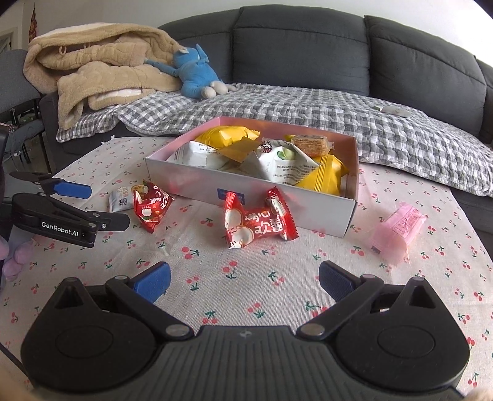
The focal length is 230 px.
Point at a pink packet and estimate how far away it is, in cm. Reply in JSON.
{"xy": [391, 240], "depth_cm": 17.6}
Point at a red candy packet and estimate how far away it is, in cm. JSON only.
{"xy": [245, 226], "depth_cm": 19.3}
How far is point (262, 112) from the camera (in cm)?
42.3
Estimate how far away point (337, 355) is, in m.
0.045
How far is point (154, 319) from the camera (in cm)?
6.0
